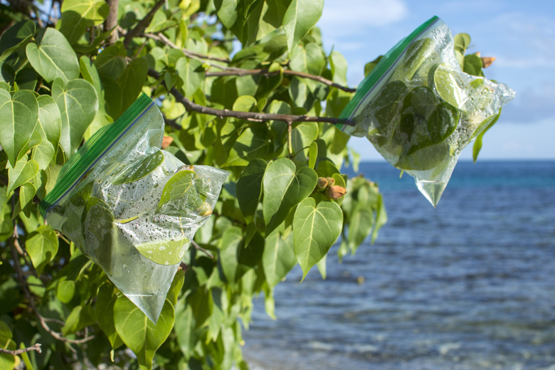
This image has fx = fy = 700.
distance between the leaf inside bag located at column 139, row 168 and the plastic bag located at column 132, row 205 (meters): 0.040
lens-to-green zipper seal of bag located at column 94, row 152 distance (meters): 0.757
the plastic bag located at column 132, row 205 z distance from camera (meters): 0.716
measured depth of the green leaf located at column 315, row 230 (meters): 0.833
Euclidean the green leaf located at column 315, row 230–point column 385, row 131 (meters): 0.172
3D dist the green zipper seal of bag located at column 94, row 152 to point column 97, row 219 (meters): 0.082
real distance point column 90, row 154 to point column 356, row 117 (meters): 0.357
